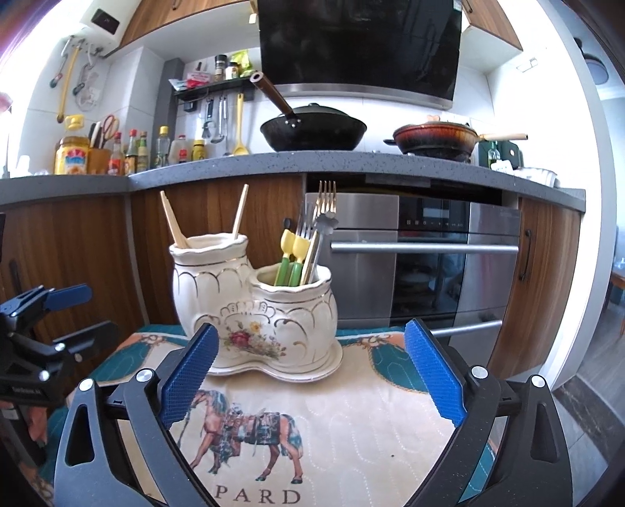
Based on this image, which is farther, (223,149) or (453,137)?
(223,149)

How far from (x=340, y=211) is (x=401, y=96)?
830 mm

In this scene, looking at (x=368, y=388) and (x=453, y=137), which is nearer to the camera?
(x=368, y=388)

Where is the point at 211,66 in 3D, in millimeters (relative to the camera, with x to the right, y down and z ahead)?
(-534, -1008, 877)

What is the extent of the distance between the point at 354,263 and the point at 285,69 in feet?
2.976

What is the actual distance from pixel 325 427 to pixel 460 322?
54.8cm

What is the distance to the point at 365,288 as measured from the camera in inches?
21.06

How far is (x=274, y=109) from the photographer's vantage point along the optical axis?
0.955 m

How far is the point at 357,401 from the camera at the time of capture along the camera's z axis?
20.7 centimetres

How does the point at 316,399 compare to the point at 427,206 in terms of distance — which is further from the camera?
the point at 427,206

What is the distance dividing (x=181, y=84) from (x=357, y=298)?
47.43 inches

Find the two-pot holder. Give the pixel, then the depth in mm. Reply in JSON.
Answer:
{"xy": [254, 312], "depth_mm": 215}

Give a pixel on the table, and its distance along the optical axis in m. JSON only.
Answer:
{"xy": [351, 429], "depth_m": 0.173}

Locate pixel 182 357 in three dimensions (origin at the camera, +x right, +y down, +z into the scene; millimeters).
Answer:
(-51, 39, 78)

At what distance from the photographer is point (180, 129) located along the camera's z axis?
965mm

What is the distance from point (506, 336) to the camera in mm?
560

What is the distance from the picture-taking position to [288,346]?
210 mm

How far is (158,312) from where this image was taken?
57.2 centimetres

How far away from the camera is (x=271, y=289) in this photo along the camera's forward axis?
0.679ft
